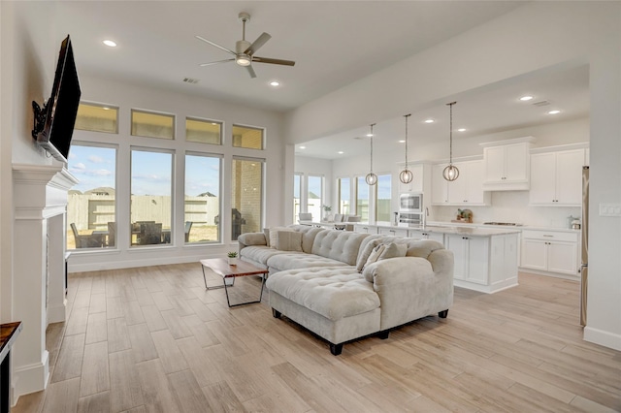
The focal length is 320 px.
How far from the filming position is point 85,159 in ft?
18.4

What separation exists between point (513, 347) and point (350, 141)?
6.78 m

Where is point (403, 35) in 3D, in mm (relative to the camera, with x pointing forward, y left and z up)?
(3900, -1147, 2120)

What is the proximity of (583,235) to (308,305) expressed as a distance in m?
3.00

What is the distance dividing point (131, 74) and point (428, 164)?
7072mm

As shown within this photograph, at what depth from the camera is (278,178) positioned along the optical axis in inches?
297

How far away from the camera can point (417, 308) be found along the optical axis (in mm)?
3215

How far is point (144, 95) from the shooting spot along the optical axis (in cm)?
595

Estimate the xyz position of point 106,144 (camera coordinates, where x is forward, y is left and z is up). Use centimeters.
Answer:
(572, 371, 112)

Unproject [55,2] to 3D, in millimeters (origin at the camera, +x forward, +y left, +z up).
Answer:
(3359, 2716, 2178)

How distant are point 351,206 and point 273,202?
4.89 meters

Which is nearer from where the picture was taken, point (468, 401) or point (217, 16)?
point (468, 401)

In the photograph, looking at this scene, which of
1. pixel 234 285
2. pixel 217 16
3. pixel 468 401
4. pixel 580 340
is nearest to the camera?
pixel 468 401

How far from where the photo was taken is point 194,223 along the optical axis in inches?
263

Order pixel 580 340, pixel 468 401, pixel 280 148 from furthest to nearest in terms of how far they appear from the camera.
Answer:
pixel 280 148 > pixel 580 340 > pixel 468 401

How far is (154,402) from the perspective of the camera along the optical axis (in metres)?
1.98

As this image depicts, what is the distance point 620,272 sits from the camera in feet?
9.02

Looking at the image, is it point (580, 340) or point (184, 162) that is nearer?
point (580, 340)

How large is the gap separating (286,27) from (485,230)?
4.26 metres

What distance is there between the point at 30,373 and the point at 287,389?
1.68 metres

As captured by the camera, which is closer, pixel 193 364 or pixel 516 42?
pixel 193 364

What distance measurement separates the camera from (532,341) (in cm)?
295

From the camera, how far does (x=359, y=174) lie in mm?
11258
